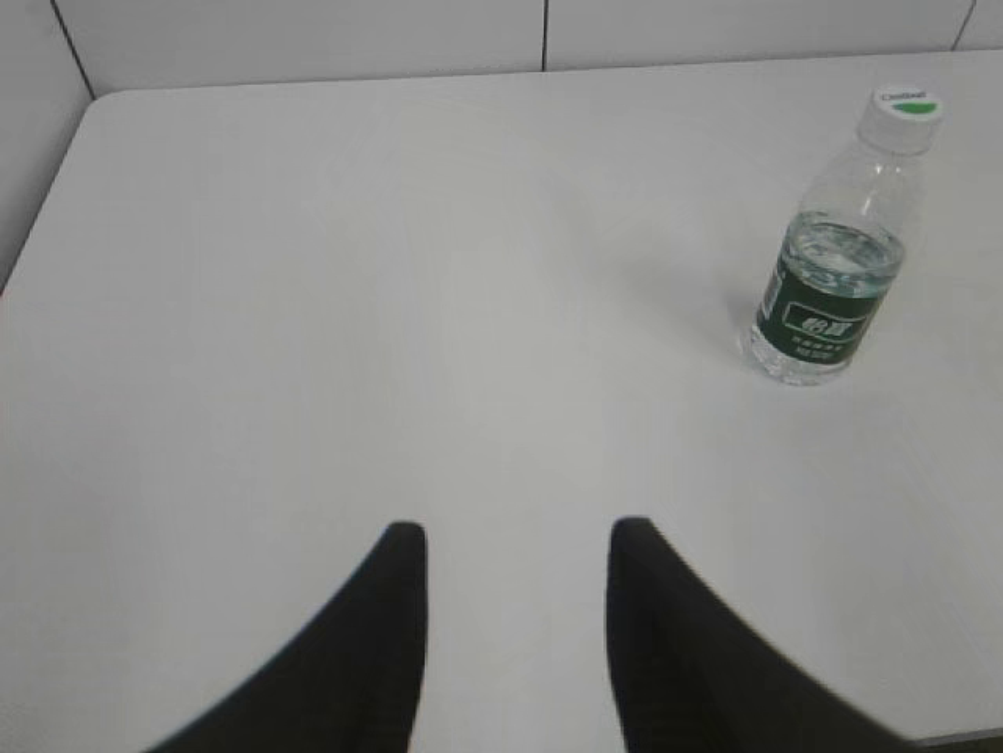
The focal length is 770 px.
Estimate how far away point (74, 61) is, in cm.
65.0
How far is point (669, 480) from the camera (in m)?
0.410
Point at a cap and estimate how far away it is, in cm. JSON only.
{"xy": [900, 121], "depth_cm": 35.5}
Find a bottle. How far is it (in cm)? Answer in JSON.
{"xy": [851, 226], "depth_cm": 39.2}
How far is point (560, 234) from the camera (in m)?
0.548
